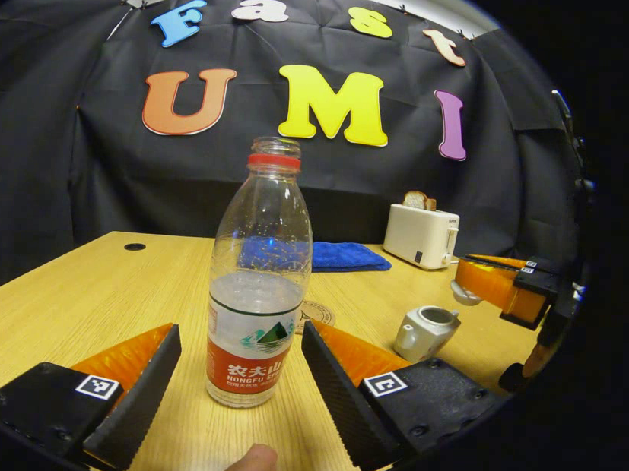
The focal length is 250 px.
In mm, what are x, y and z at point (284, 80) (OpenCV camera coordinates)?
(-52, -511, 570)

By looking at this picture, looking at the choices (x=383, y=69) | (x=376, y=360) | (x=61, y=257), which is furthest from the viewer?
(x=383, y=69)

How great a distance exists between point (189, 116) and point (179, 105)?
0.193 ft

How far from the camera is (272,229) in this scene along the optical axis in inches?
4.49

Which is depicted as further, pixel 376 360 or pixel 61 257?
pixel 61 257

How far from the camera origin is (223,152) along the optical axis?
56.3 cm

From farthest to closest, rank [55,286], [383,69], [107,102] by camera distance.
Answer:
[383,69] → [107,102] → [55,286]

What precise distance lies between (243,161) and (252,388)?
0.58m

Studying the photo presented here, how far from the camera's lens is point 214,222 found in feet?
1.98

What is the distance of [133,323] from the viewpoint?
192 mm

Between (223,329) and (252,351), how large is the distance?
2.2 cm

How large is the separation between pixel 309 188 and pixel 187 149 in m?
0.35

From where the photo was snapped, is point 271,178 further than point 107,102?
No

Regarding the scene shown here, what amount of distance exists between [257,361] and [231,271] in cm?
6.5

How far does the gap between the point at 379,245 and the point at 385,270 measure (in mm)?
222

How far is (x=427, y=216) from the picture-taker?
54.6 cm

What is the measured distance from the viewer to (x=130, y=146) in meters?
0.48

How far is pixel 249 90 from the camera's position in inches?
21.85

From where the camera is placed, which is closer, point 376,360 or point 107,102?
point 376,360

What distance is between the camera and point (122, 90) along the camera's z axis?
0.42 meters

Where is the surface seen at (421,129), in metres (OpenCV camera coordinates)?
(0.378, -0.371, 0.664)

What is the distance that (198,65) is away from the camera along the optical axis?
1.643 feet

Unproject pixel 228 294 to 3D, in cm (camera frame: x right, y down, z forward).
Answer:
(-4.2, 3.5, 11.3)
